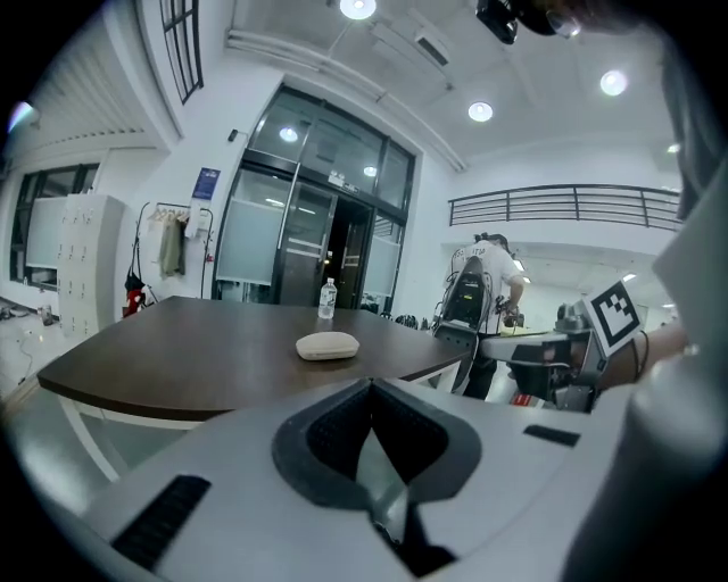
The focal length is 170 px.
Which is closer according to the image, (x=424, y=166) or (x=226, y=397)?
(x=226, y=397)

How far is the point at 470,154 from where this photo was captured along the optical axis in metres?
3.465

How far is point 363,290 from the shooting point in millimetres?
3526

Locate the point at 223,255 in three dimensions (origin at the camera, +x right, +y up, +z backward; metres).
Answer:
(-2.219, 0.592, -2.166)

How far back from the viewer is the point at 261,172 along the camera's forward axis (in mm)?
2227

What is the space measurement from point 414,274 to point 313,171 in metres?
2.876

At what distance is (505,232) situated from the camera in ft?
9.795

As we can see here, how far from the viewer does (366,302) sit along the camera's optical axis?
3745mm

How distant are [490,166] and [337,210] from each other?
4.141 meters

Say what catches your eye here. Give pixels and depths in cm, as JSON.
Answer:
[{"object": "case", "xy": [327, 346], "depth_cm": 42.4}]

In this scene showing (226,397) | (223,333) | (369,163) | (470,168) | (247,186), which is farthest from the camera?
(470,168)

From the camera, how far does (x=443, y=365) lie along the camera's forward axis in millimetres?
544

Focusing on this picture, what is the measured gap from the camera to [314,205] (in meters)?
2.780

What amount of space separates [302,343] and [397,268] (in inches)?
141.75

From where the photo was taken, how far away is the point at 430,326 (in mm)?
3698

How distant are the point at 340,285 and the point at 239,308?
308.2 centimetres

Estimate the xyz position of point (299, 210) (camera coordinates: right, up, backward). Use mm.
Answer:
(-1162, 1417, -2667)

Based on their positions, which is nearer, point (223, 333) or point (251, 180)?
point (223, 333)
